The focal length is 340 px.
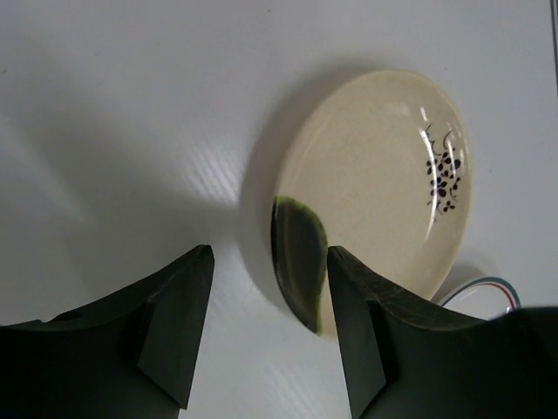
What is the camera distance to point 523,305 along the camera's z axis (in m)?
0.335

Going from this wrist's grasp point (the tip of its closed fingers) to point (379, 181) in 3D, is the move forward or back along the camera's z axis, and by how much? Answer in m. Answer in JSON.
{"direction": "forward", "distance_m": 0.045}

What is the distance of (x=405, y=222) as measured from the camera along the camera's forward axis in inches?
8.40

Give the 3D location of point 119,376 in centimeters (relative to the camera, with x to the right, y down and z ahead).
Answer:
(-3.2, 3.2, 6.7)

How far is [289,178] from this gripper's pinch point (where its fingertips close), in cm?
3.6

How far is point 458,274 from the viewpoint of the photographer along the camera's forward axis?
0.853 ft

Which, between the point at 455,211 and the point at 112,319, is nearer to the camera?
the point at 112,319

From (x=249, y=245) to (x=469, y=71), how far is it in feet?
0.612

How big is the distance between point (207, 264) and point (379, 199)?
10.9 centimetres

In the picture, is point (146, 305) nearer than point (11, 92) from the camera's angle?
Yes

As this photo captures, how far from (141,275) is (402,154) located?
6.04 inches

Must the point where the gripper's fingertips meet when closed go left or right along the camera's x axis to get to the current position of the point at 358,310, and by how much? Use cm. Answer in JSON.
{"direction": "right", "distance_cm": 2.7}

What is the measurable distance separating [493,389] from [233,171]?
0.128m

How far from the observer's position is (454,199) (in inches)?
8.77

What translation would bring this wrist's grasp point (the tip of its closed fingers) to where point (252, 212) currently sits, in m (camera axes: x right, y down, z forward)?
(-0.008, -0.017, 0.011)

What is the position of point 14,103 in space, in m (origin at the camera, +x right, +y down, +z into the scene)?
(-0.086, -0.036, 0.109)

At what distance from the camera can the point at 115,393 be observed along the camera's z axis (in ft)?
0.221

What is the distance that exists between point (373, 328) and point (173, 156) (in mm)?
101

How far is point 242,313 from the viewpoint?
16.9cm

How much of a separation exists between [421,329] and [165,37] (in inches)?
5.14

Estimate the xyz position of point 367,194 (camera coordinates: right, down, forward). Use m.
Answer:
(0.048, -0.011, 0.192)

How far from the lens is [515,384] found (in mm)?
36

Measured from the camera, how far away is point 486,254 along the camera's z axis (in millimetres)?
278

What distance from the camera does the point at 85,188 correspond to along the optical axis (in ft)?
0.407

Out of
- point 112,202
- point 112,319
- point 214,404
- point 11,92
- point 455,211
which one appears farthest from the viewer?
point 455,211

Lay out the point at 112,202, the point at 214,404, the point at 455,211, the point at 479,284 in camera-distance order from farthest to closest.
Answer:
the point at 479,284 → the point at 455,211 → the point at 214,404 → the point at 112,202

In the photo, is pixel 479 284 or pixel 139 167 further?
pixel 479 284
